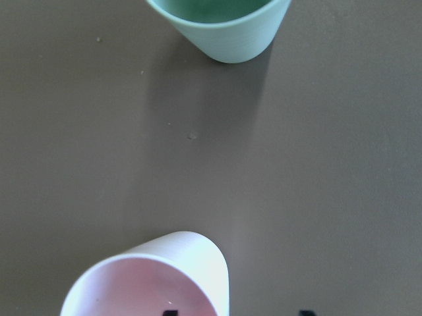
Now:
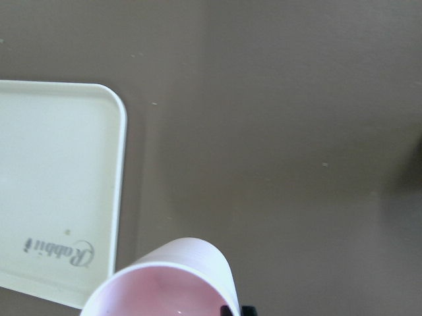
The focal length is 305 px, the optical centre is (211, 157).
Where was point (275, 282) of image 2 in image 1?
[38, 171]
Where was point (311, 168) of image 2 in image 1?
[84, 42]
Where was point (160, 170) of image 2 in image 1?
out of view
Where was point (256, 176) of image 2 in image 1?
[28, 51]
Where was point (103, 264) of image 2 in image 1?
out of view
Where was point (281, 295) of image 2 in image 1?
[43, 184]
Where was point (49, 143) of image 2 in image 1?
out of view
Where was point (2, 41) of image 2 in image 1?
out of view
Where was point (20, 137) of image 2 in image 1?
out of view
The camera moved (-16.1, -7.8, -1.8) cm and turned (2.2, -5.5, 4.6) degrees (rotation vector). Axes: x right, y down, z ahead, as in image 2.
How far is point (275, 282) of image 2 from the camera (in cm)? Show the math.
Same point in image 1: (38, 171)
Lens distortion: small
With the camera's turn undone = (38, 171) rotated by (-2.2, 5.5, -4.6) degrees = (76, 194)
Disparity in x = 76 - 275 = -199 px
Pixels from centre = 76 - 211 = -135 px
Depth = (focal length · move right - pixels from centre · move ahead) / disparity = (305 · (-16.1) - (-135) · (-1.8)) / (-199) = (-4910.5 - 243) / (-199) = -5153.5 / (-199) = 25.9 cm
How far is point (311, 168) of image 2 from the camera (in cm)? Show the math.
Same point in image 1: (84, 42)
Lens distortion: small
With the camera's turn undone = (84, 42) rotated by (-2.2, 5.5, -4.6) degrees = (111, 68)
Disparity in x = 111 - 311 = -200 px
Pixels from centre = 111 - 211 = -100 px
Depth = (focal length · move right - pixels from centre · move ahead) / disparity = (305 · (-16.1) - (-100) · (-1.8)) / (-200) = (-4910.5 - 180) / (-200) = -5090.5 / (-200) = 25.5 cm
